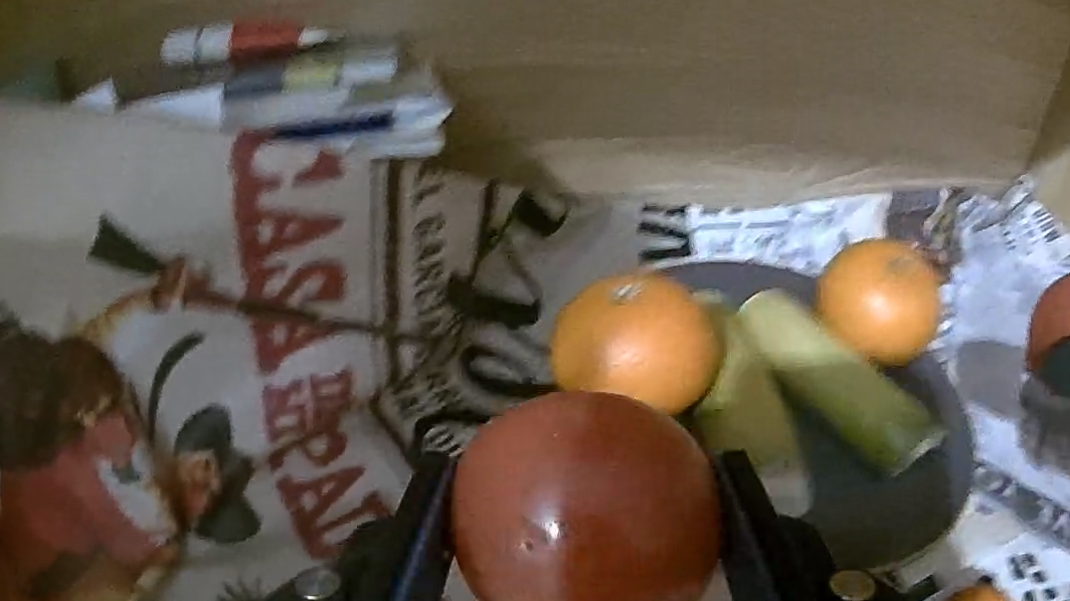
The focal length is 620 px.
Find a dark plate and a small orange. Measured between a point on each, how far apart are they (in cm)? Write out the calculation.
Dark plate: pixel (874, 520), depth ≈ 21.9 cm
Small orange: pixel (634, 334), depth ≈ 21.3 cm
Offset across the image ≈ 12.6 cm
Depth offset = 21.9 - 21.3 = 0.6 cm
Straight-line distance = sqrt(offset across the image^2 + depth offset^2) = sqrt(12.6^2 + 0.6^2) = 12.6 cm
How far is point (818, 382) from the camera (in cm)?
25.4
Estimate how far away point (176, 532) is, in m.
0.181
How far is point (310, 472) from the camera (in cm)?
22.2
